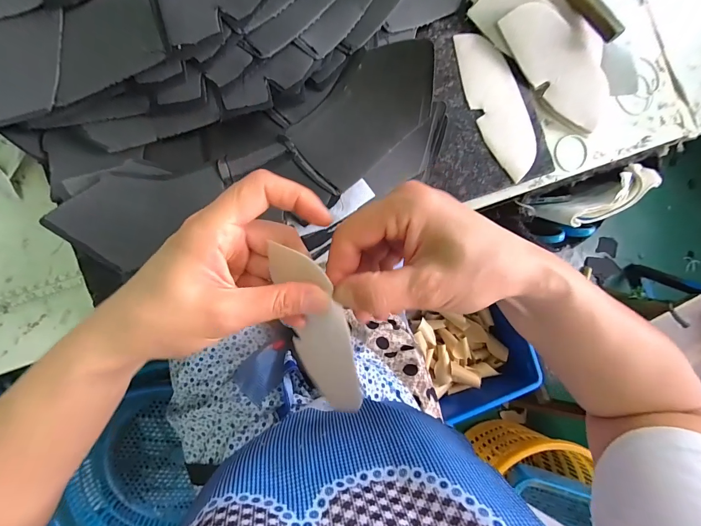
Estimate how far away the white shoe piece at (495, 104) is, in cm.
37.0
